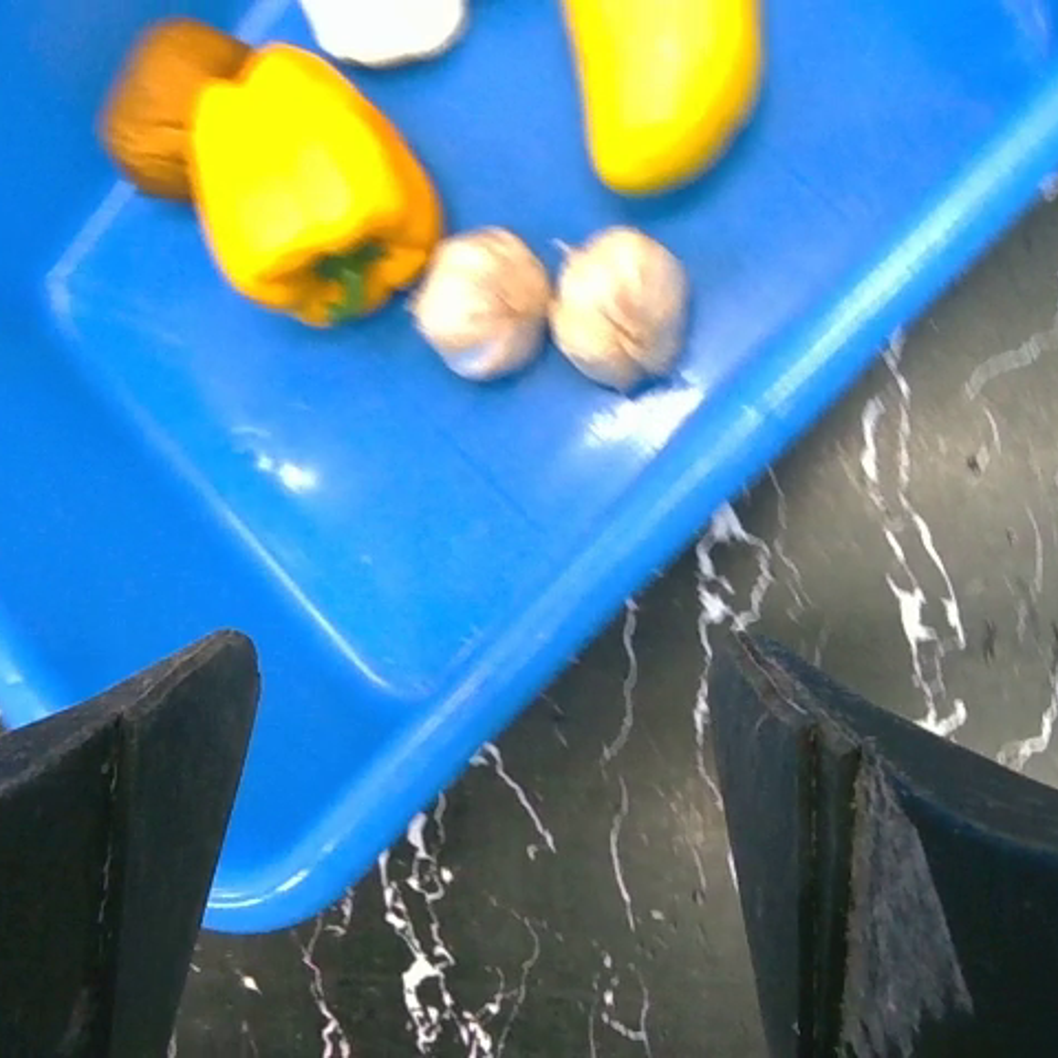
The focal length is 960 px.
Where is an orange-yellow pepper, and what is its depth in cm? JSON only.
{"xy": [314, 192], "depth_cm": 30.1}
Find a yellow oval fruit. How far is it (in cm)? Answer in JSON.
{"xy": [671, 54], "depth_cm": 28.4}
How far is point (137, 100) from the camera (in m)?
0.341
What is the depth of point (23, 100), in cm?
34.0
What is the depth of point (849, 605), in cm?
32.0
